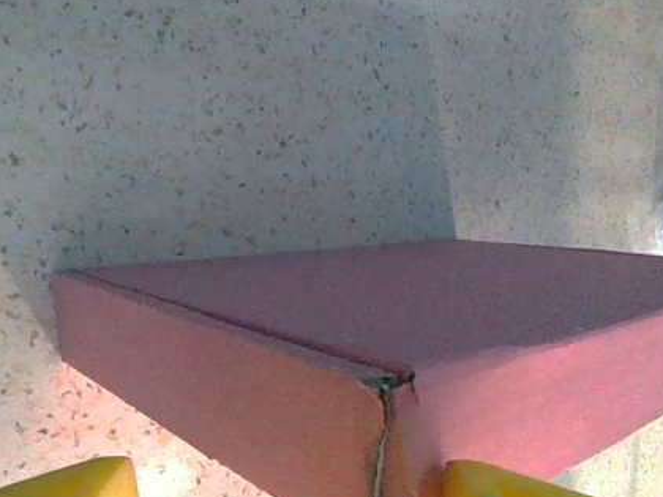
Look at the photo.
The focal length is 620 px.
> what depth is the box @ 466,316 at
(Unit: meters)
0.129 meters
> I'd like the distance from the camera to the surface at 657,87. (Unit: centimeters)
46.6 centimeters
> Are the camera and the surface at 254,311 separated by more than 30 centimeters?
No
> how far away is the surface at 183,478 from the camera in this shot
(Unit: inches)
8.4 inches
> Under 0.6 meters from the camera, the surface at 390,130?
Yes
